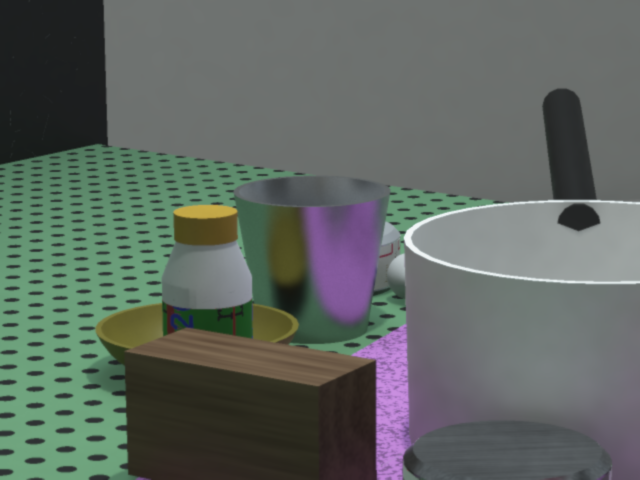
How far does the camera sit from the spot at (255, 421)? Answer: 908 mm
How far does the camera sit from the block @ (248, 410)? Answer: 909 mm
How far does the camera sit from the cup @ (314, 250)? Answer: 1146 mm
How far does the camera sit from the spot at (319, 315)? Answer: 1160 mm
